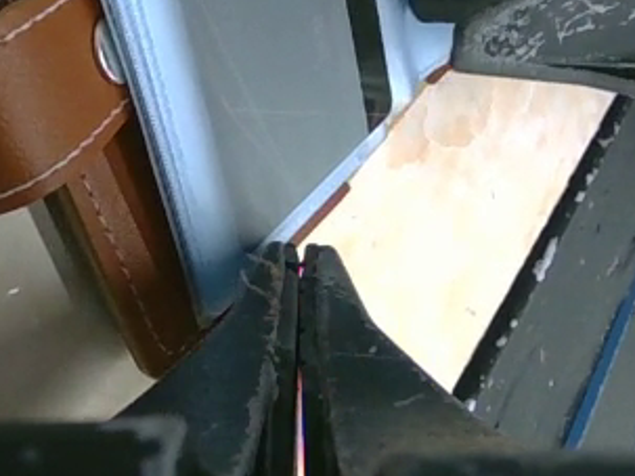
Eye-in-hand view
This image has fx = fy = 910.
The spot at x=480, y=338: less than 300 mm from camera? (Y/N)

Y.

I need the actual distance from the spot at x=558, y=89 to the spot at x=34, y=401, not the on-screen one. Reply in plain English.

Straight-line distance, the spot at x=558, y=89 to the spot at x=34, y=401: 197 mm.

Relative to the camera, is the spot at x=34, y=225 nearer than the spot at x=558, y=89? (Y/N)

Y.

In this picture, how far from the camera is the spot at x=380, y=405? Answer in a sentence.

The distance from the camera to the spot at x=380, y=405 is 85 mm.

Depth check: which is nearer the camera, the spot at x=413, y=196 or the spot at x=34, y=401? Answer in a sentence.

Depth-wise, of the spot at x=413, y=196 and the spot at x=34, y=401, the nearer is the spot at x=34, y=401.

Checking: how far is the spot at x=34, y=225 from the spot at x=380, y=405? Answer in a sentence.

Going straight from the spot at x=34, y=225 to the spot at x=380, y=405 covers 62 mm.

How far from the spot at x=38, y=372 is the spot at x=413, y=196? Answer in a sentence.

A string stretched from the spot at x=413, y=196 to the spot at x=38, y=372 would measure 105 mm.

